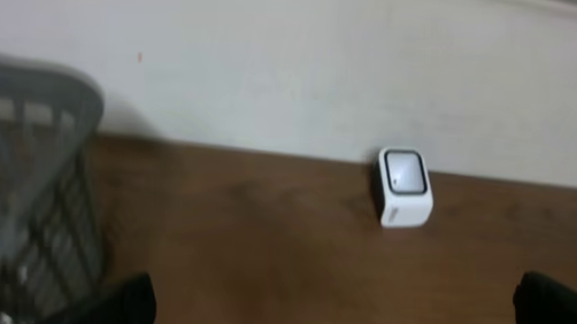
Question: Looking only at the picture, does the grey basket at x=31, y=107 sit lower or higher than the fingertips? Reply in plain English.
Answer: In the picture, the grey basket at x=31, y=107 appears higher than the fingertips.

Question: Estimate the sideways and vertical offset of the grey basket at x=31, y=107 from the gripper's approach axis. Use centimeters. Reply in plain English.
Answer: Aligning the claw with the grey basket at x=31, y=107 in gripper coordinates takes 29.5 centimeters to the left and 4.1 centimeters down.

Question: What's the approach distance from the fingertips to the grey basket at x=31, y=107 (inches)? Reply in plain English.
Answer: Counting only the direction the gripper points, the grey basket at x=31, y=107 is ahead of the jaw tips by 10.9 inches.

